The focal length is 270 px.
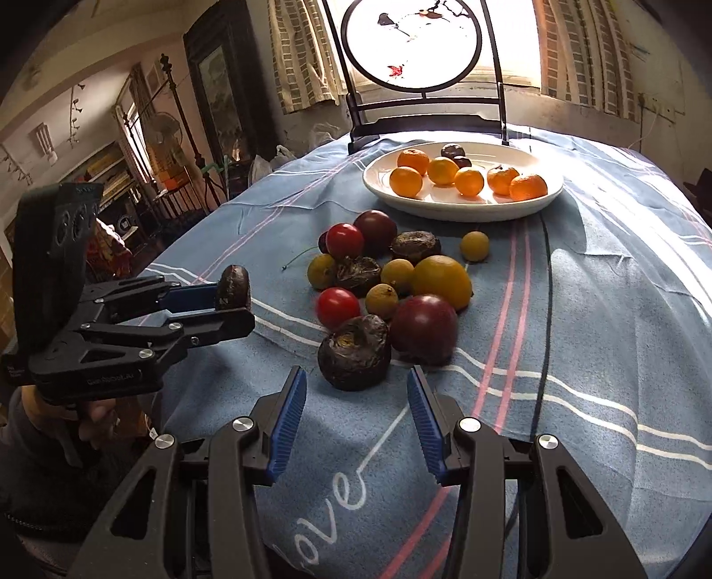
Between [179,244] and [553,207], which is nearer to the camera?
[553,207]

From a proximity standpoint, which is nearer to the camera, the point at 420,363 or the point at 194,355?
the point at 420,363

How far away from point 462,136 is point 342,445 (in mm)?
673

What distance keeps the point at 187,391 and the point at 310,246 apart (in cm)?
18.6

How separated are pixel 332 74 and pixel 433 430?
1522 millimetres

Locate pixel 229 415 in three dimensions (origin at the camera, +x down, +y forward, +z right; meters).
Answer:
(0.062, 0.131, -0.071)

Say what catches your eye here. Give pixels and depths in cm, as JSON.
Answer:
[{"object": "blue striped tablecloth", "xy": [579, 356], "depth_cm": 12.3}]

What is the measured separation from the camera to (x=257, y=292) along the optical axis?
0.803 feet

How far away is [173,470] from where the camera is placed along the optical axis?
0.169ft

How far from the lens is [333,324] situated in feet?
0.567

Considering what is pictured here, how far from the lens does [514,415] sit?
0.375 feet

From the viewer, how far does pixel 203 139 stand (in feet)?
5.125

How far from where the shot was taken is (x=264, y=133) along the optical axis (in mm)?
1394

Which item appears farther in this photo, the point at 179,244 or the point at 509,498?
the point at 179,244

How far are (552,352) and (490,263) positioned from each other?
0.315 ft

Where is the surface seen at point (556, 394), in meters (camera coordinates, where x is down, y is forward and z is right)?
(0.047, 0.109, 0.103)

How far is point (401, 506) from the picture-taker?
0.090 meters

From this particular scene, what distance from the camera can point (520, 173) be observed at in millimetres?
298
